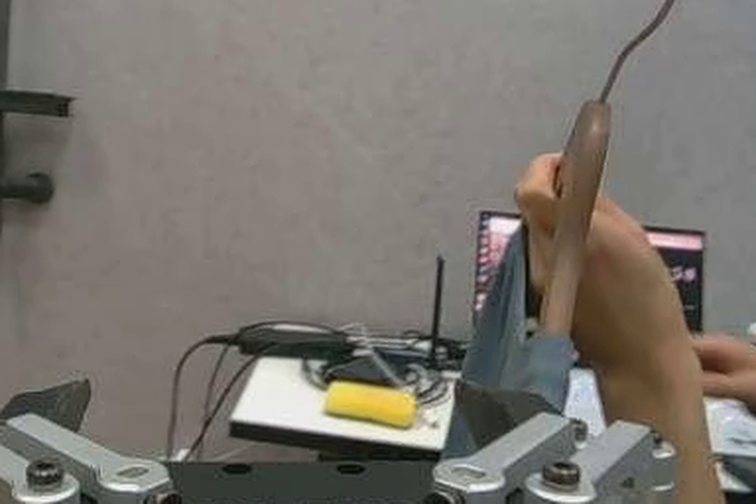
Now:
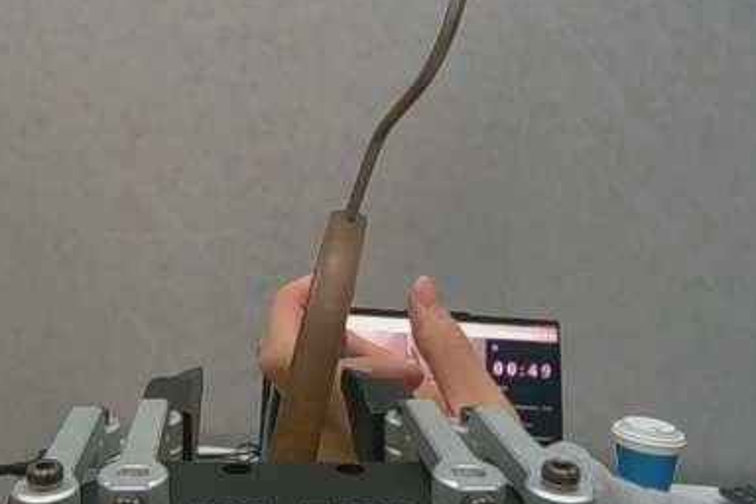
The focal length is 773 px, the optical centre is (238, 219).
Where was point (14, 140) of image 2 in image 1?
[209, 66]
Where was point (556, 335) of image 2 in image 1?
[701, 244]
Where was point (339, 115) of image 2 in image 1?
[501, 44]
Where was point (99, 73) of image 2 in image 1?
[284, 7]
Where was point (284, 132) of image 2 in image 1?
[449, 60]
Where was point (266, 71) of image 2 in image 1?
[435, 4]
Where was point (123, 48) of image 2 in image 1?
out of view
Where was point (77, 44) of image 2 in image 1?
out of view
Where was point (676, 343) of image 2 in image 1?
out of view
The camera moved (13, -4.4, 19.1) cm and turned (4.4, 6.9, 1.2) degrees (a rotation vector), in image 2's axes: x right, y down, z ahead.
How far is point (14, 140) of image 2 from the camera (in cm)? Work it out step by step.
Match in image 1: (209, 66)
Lens distortion: small
Corrected for the turn = (209, 66) rotated by (-4.4, -6.9, -1.2) degrees = (113, 127)
Shift in x = 113 − 14 = 99 px
Pixels from centre = 113 − 238 = -125 px
Depth = (focal length × move right − pixels from centre × move ahead) / shift = (773 × 13 − (-125) × 19.1) / 99 = (10049 − (-2387.5)) / 99 = 12436.5 / 99 = 125.6 cm
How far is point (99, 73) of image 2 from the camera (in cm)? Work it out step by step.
Match in image 1: (284, 7)
Lens distortion: small
Corrected for the turn = (284, 7) rotated by (-4.4, -6.9, -1.2) degrees = (187, 70)
Shift in x = 187 − 99 = 88 px
Pixels from centre = 187 − 238 = -51 px
Depth = (focal length × move right − pixels from centre × move ahead) / shift = (773 × 13 − (-51) × 19.1) / 88 = (10049 − (-974.1)) / 88 = 11023.1 / 88 = 125.3 cm
